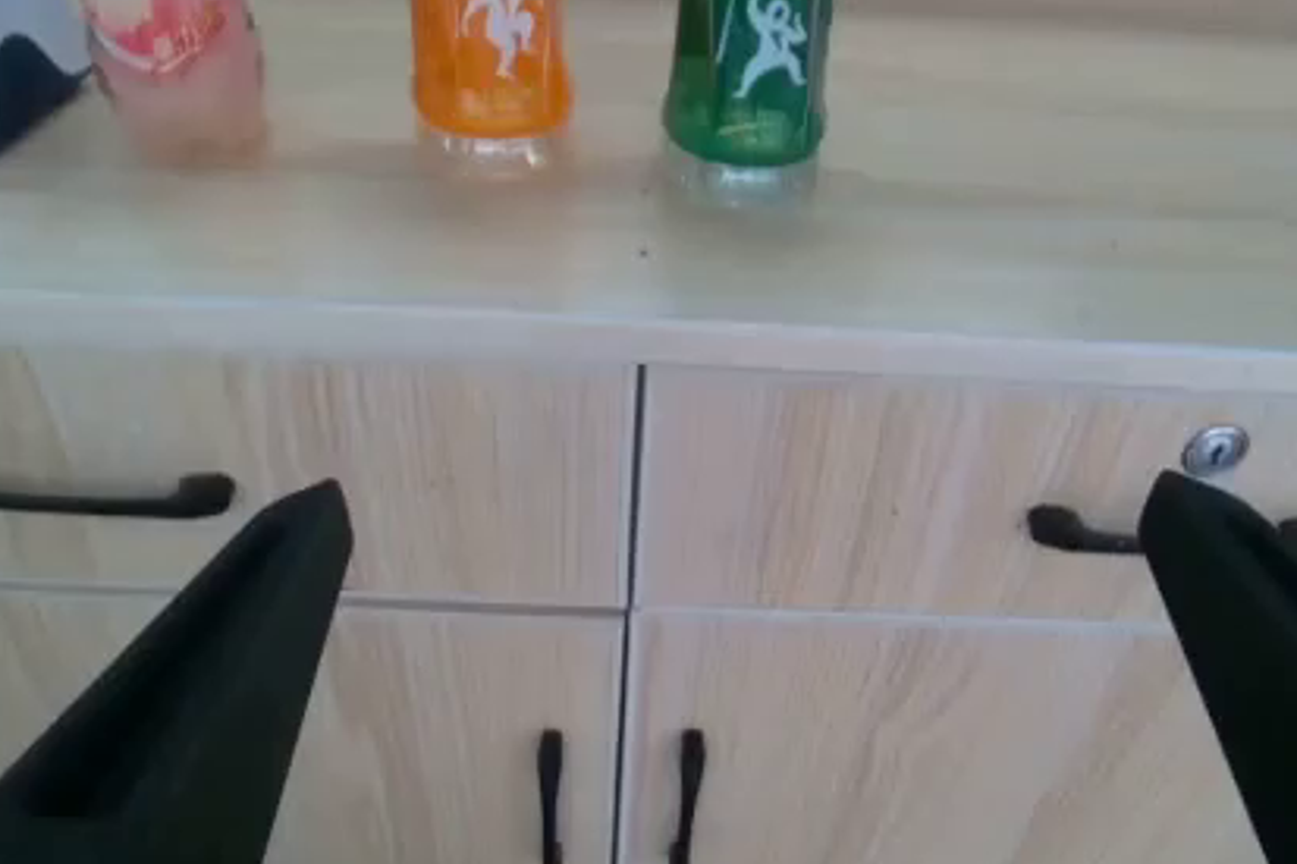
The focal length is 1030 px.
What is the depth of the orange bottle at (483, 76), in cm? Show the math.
Real size ≈ 6.1 cm
Edges: (416, 76), (569, 76)
Size in the image = 569 − 416 = 153 px
Depth = focal length × real size / size in the image = 1030 × 6.1 / 153 = 41.1 cm
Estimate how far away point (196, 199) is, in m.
0.401
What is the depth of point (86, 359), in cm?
35.2
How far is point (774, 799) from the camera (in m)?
0.602
